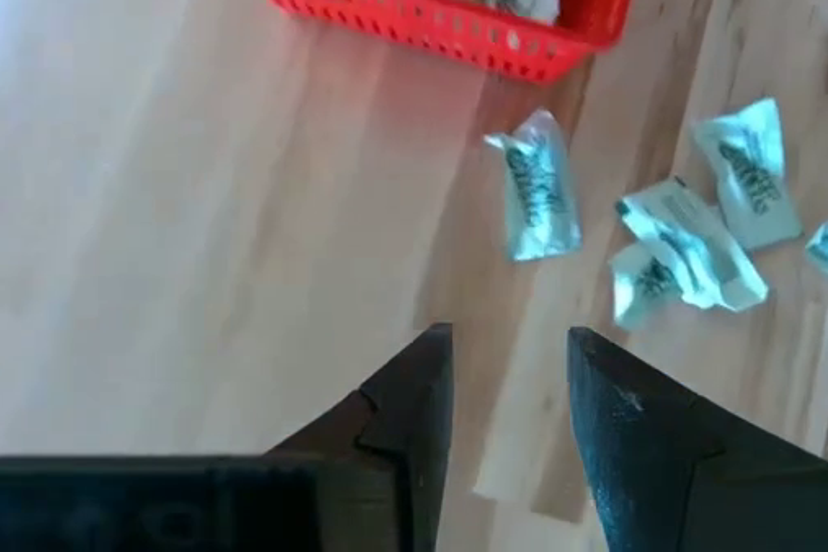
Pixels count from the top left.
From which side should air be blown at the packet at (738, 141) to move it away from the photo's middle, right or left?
left
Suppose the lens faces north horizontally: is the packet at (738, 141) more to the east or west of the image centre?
east
